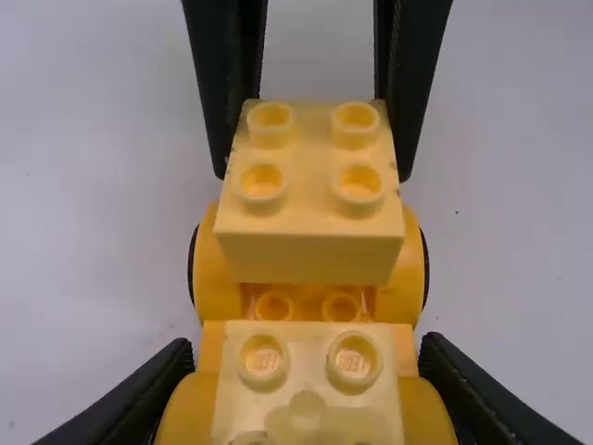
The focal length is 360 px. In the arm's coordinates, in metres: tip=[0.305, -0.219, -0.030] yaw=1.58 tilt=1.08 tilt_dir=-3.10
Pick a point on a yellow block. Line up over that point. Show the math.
Yellow block: pixel (309, 209)
Where the gripper would land: (306, 357)
Error right in the image ~ 0.003 m
Error up in the image ~ 0.013 m
Image right, in the arm's axes = (cos(yaw), sin(yaw)) = (cos(1.58), sin(1.58)) = (-0.009, 1.000)
Image up, in the arm's axes = (-sin(yaw), cos(yaw)) = (-1.000, -0.009)
Move = error right * image right + error up * image up = 0.003 * (-0.009, 1.000) + 0.013 * (-1.000, -0.009) = (-0.013, 0.003) m
Target = tip + move = (0.305, -0.219) + (-0.013, 0.003) = (0.292, -0.216) m
Distance to move = sqrt((-0.013)**2 + 0.003**2) = 0.013 m
Lined up to begin with (within 0.02 m)? 0.013 < 0.02, so yes
